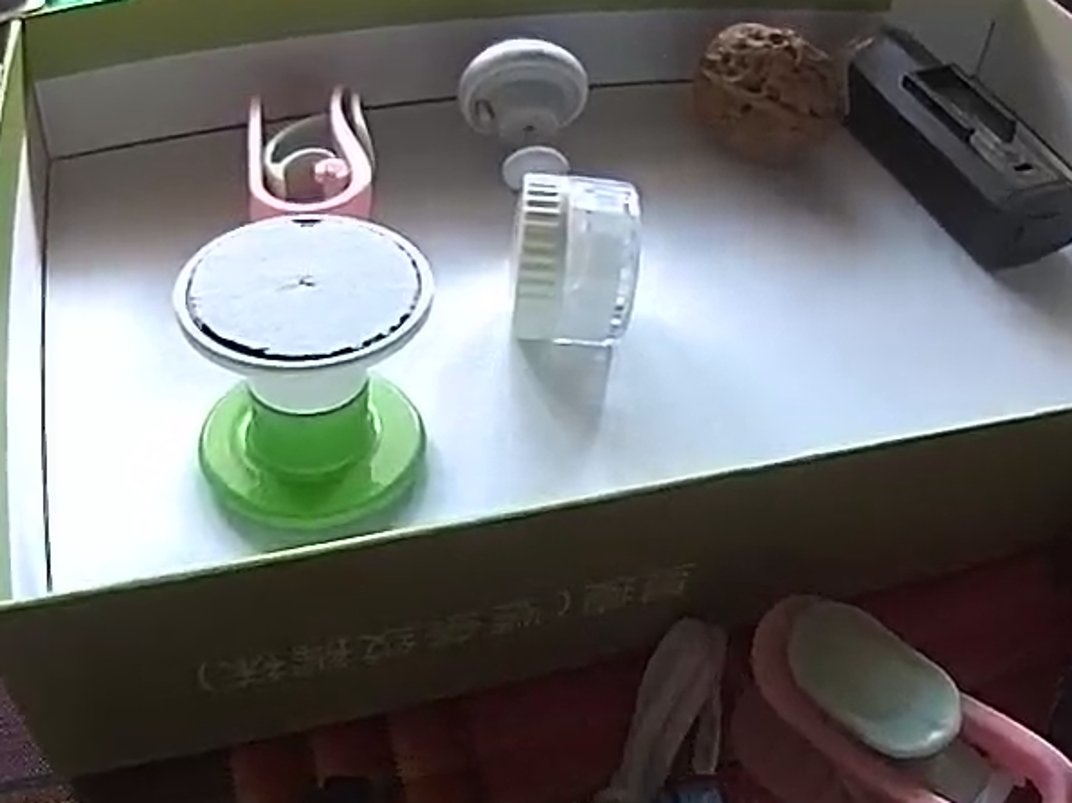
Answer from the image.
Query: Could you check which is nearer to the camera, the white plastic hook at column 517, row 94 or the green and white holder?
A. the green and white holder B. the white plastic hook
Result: A. the green and white holder
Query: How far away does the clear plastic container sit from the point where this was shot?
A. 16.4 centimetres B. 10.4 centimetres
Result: A. 16.4 centimetres
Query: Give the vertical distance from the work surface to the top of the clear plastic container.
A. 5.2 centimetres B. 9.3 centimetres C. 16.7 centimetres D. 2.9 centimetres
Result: D. 2.9 centimetres
